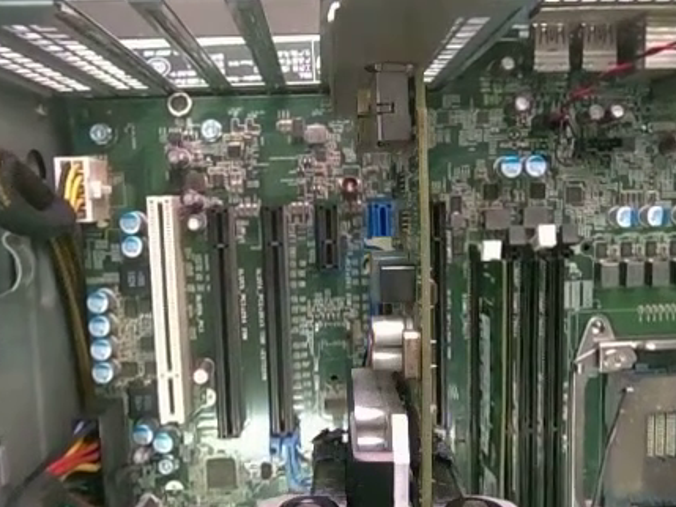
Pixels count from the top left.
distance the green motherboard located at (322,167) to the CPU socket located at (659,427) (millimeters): 175
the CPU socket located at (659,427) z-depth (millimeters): 252
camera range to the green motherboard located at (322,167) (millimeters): 242
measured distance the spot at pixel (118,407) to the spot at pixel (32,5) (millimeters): 156
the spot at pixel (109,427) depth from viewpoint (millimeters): 230
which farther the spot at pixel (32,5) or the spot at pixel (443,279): spot at pixel (443,279)
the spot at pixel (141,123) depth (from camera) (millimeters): 240
